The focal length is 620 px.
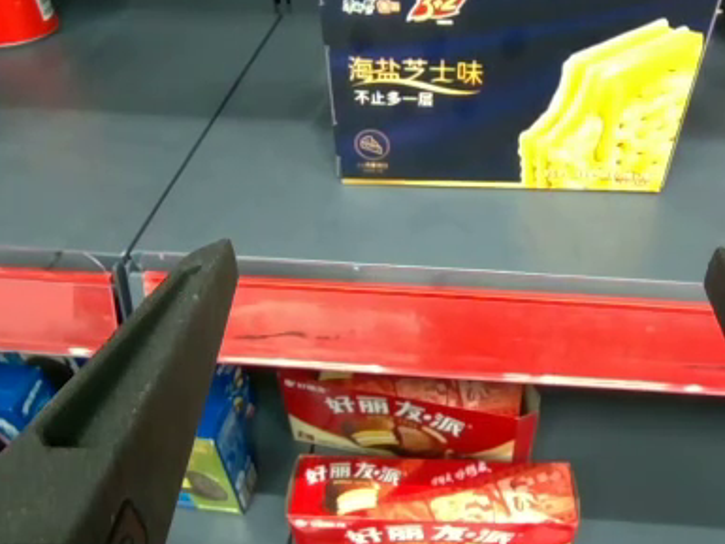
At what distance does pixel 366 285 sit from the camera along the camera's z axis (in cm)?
27.4

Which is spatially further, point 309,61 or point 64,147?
point 309,61

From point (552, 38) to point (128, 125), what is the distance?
24.4 cm

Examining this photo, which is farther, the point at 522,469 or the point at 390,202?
the point at 522,469

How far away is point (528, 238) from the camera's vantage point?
11.16 inches

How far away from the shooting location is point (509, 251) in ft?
0.910

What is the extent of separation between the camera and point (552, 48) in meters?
0.265

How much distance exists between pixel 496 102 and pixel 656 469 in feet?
1.619

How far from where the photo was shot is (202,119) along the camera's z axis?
0.376 meters

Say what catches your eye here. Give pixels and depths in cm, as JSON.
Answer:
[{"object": "dark blue cracker box", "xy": [520, 66], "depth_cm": 27.2}]

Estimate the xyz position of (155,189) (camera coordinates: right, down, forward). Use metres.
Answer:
(-0.103, -0.042, 0.324)

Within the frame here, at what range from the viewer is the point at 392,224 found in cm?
29.5

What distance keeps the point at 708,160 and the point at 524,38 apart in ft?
0.455

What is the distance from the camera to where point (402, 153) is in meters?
0.306

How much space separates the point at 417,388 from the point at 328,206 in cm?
30.3

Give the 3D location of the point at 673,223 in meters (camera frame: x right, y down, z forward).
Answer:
(0.152, -0.024, 0.285)

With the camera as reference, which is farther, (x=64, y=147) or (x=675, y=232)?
(x=64, y=147)

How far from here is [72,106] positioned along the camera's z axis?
0.394 meters
